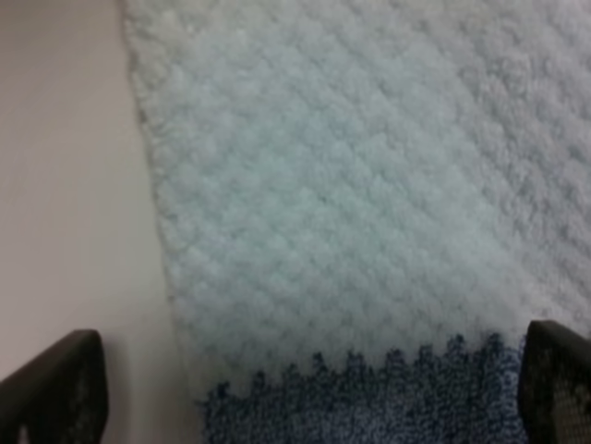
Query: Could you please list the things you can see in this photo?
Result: A textured cloth, a pale surface and two dark gripper tips.
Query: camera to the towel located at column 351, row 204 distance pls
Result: ~4.8 inches
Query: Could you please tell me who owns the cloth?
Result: Sorry, the photo can't show that.
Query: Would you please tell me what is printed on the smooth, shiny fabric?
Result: The fabric is actually textured and fluffy, with no print visible.
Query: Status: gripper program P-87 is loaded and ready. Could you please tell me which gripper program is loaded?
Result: The loaded gripper program is P-87.
